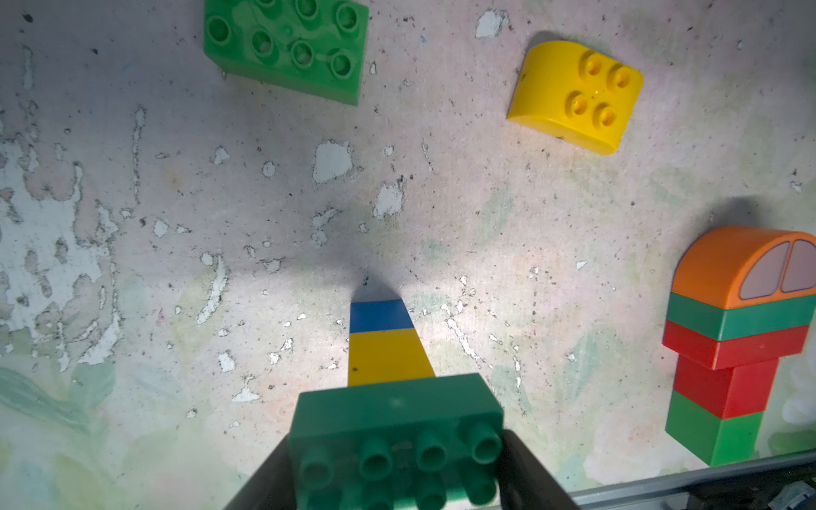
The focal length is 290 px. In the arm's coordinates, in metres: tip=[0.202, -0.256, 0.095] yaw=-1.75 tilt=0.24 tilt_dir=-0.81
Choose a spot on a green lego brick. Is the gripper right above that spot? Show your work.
Green lego brick: at (293, 45)
Going straight down, the gripper lands at: (399, 435)
Offset right in the picture ≈ -0.034 m
Offset up in the picture ≈ 0.128 m
Picture right, in the arm's axes = (cos(yaw), sin(yaw)) = (cos(-1.75), sin(-1.75)) = (-0.178, -0.984)
Picture up, in the arm's axes = (-sin(yaw), cos(yaw)) = (0.984, -0.178)
Move = offset right * picture right + offset up * picture up = -0.034 * (-0.178, -0.984) + 0.128 * (0.984, -0.178) = (0.132, 0.011) m
New position = tip + move = (0.202, -0.256) + (0.132, 0.011) = (0.334, -0.245) m
Distance to move = sqrt(0.132^2 + 0.011^2) = 0.132 m
Lined up (within 0.02 m)? 0.132 >= 0.02, so no
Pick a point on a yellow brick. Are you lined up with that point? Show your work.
Yellow brick: at (576, 89)
Going straight down, the gripper lands at: (399, 435)
Offset right in the picture ≈ 0.094 m
Offset up in the picture ≈ 0.116 m
Picture right, in the arm's axes = (cos(yaw), sin(yaw)) = (cos(-1.75), sin(-1.75)) = (-0.178, -0.984)
Picture up, in the arm's axes = (-sin(yaw), cos(yaw)) = (0.984, -0.178)
Move = offset right * picture right + offset up * picture up = 0.094 * (-0.178, -0.984) + 0.116 * (0.984, -0.178) = (0.097, -0.113) m
New position = tip + move = (0.202, -0.256) + (0.097, -0.113) = (0.299, -0.369) m
Distance to move = sqrt(0.097^2 + (-0.113)^2) = 0.149 m
Lined up (within 0.02 m)? 0.149 >= 0.02, so no
